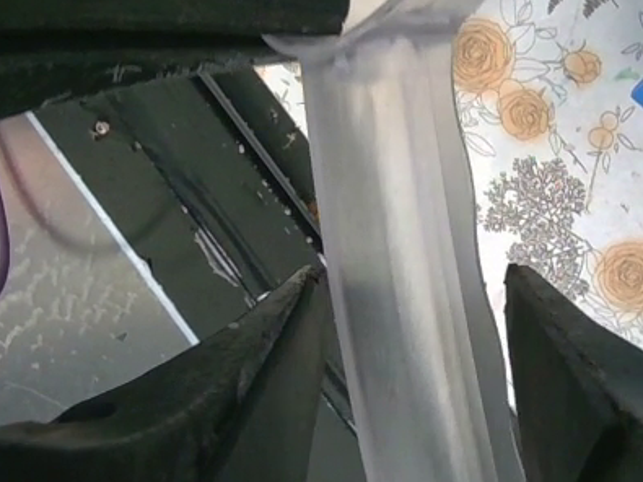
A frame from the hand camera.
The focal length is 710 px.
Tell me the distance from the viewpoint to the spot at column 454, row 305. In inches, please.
4.9
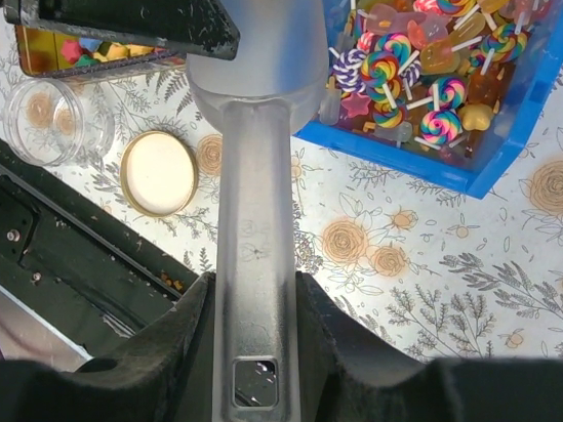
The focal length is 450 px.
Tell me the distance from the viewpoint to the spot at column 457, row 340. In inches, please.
15.1
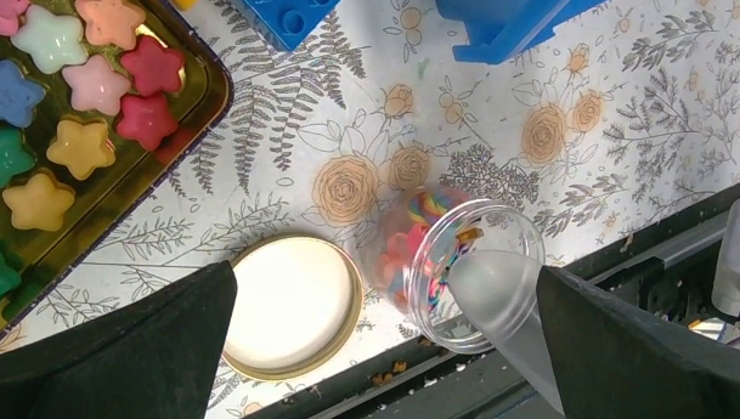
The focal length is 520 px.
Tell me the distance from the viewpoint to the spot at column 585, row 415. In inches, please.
4.4
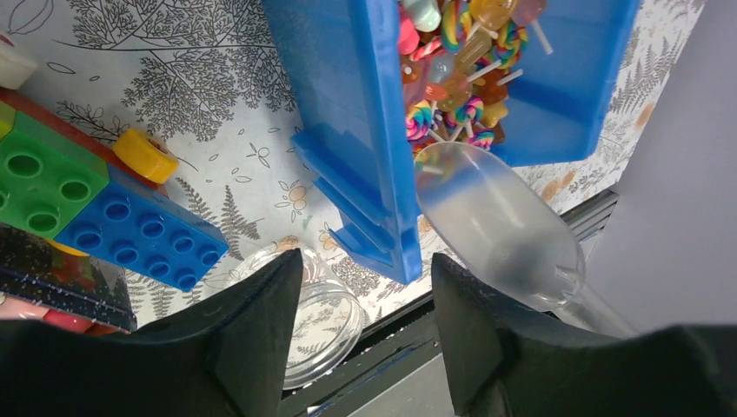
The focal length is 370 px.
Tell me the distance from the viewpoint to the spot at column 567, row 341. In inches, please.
2.4
